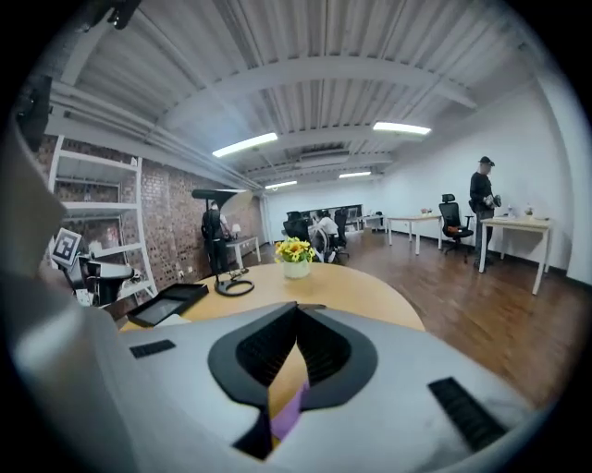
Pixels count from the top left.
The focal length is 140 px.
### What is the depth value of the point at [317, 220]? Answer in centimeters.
301.8 centimeters

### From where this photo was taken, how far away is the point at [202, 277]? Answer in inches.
100.4 inches

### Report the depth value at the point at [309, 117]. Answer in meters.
2.306 meters

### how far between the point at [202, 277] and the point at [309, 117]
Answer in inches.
156.3 inches

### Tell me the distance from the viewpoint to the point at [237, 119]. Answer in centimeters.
200.6 centimeters

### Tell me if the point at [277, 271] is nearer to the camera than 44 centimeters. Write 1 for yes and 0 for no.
0

